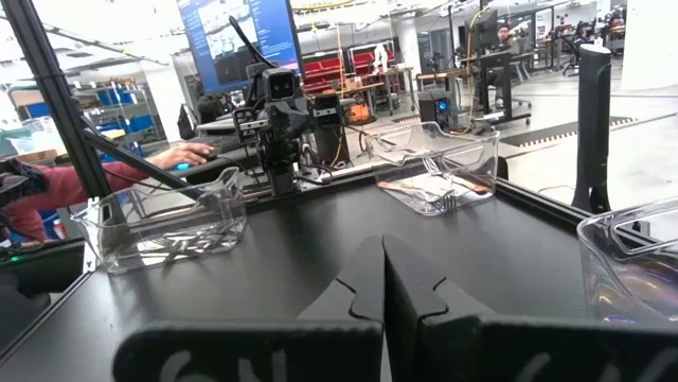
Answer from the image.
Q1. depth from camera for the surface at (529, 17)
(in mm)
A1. The surface at (529, 17) sits about 4642 mm away.

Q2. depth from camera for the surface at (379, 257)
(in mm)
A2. The surface at (379, 257) sits about 86 mm away.

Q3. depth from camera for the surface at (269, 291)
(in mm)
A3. The surface at (269, 291) sits about 447 mm away.

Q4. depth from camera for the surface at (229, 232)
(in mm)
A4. The surface at (229, 232) sits about 636 mm away.

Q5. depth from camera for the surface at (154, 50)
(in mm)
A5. The surface at (154, 50) sits about 4191 mm away.

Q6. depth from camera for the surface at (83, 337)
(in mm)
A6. The surface at (83, 337) sits about 424 mm away.

